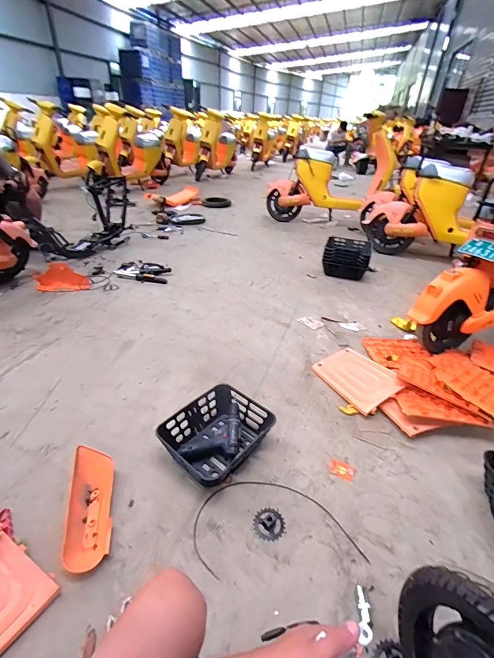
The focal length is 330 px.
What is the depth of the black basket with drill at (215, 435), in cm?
108.0
